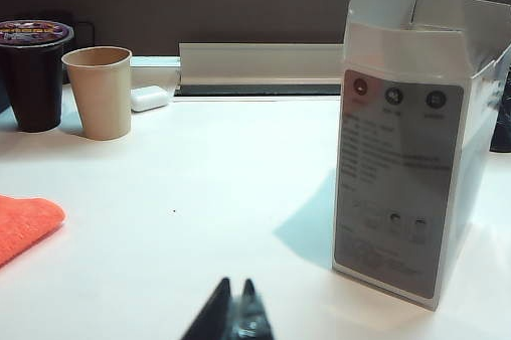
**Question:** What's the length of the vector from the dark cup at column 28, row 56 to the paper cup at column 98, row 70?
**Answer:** 7.6 cm

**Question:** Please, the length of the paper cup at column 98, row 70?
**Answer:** 11.0 cm

